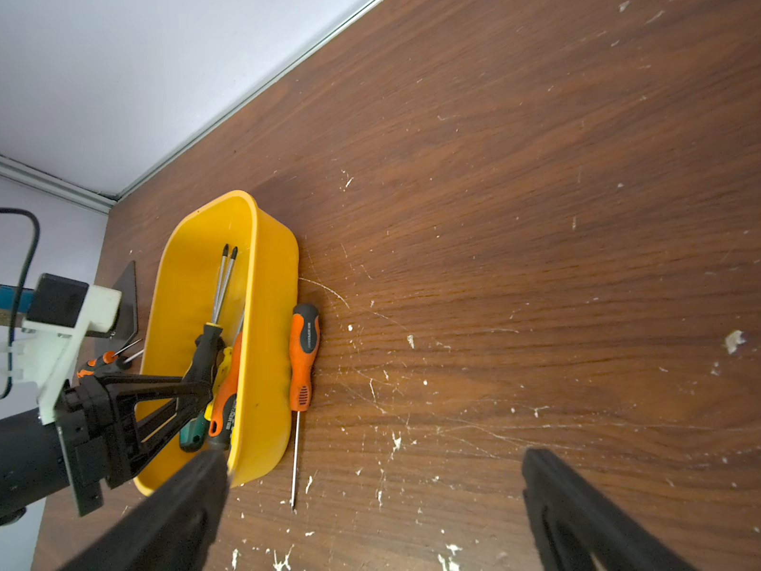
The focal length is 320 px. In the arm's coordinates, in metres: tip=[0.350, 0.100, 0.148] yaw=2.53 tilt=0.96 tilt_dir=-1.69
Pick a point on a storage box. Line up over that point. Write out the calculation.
Storage box: pixel (270, 276)
Where the gripper would land: (483, 440)
Error right in the image ≈ -0.153 m
Error up in the image ≈ 0.117 m
Image right, in the arm's axes = (cos(yaw), sin(yaw)) = (cos(2.53), sin(2.53)) = (-0.819, 0.574)
Image up, in the arm's axes = (-sin(yaw), cos(yaw)) = (-0.574, -0.819)
Move = error right × image right + error up × image up = -0.153 × (-0.819, 0.574) + 0.117 × (-0.574, -0.819) = (0.058, -0.184) m
Goal = tip + move = (0.350, 0.100) + (0.058, -0.184) = (0.408, -0.084) m
Length of the move = √(0.058² + (-0.184)²) = 0.193 m
Already lined up (within 0.02 m)? 0.193 ≥ 0.02, so no
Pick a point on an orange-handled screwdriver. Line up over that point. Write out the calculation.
Orange-handled screwdriver: pixel (303, 354)
Where the gripper would land: (483, 440)
Error right in the image ≈ -0.135 m
Error up in the image ≈ 0.057 m
Image right, in the arm's axes = (cos(yaw), sin(yaw)) = (cos(2.53), sin(2.53)) = (-0.819, 0.574)
Image up, in the arm's axes = (-sin(yaw), cos(yaw)) = (-0.574, -0.819)
Move = error right × image right + error up × image up = -0.135 × (-0.819, 0.574) + 0.057 × (-0.574, -0.819) = (0.078, -0.124) m
Goal = tip + move = (0.350, 0.100) + (0.078, -0.124) = (0.428, -0.024) m
Length of the move = √(0.078² + (-0.124)²) = 0.146 m
Already lined up (within 0.02 m)? 0.146 ≥ 0.02, so no
